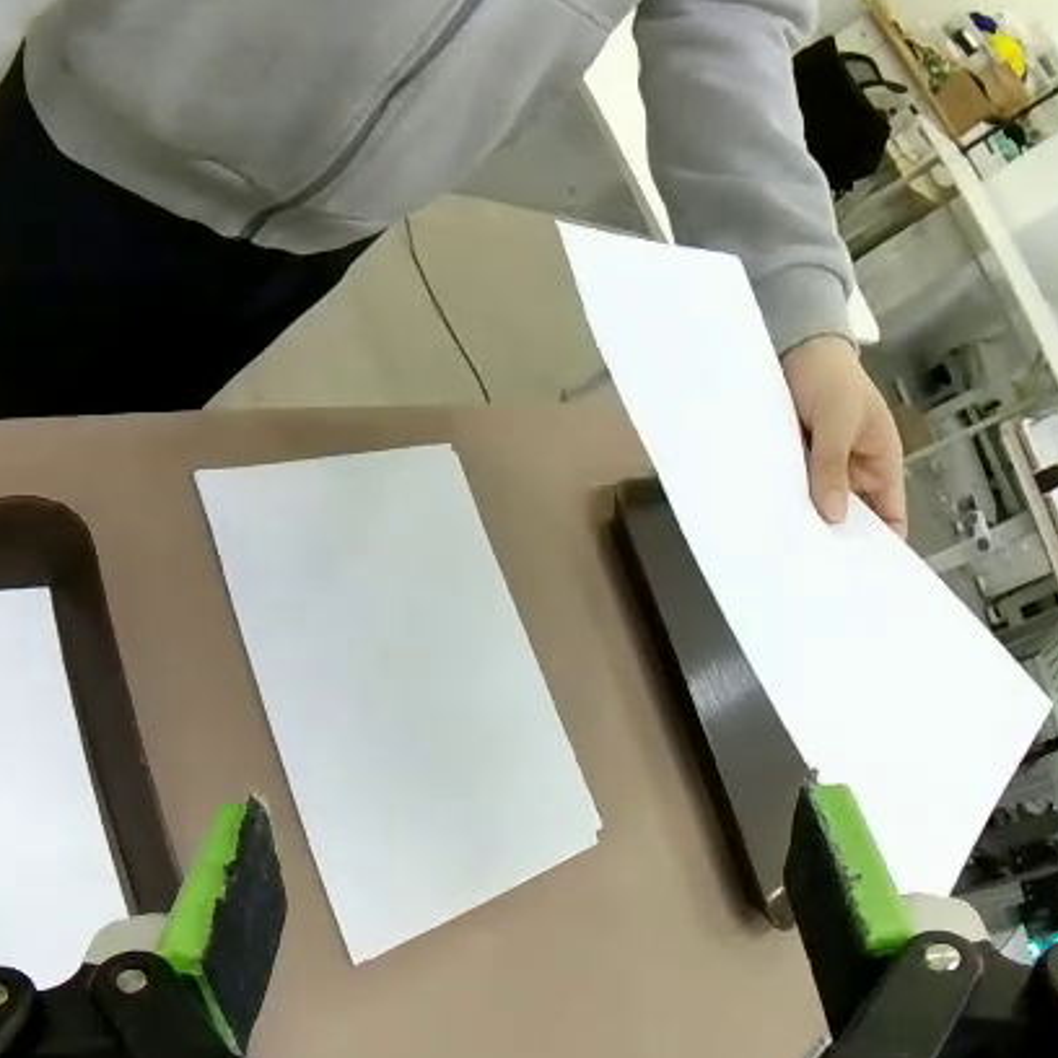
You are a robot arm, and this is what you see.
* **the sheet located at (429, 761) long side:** 0.30 m
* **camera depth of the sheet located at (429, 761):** 0.56 m
